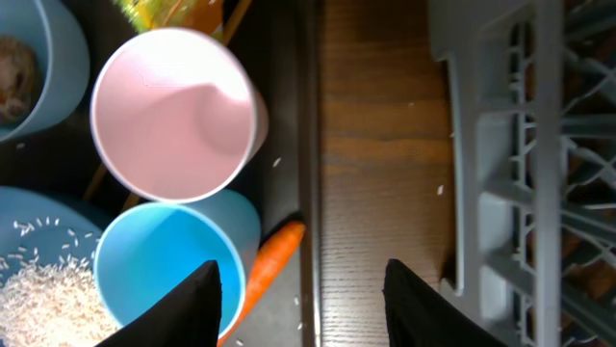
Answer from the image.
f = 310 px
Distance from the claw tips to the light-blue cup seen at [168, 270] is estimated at 13.0 cm.
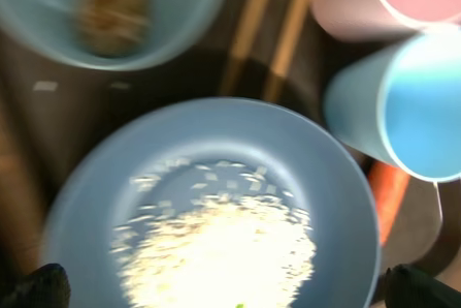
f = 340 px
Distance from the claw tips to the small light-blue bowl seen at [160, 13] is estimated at 16.5 cm.
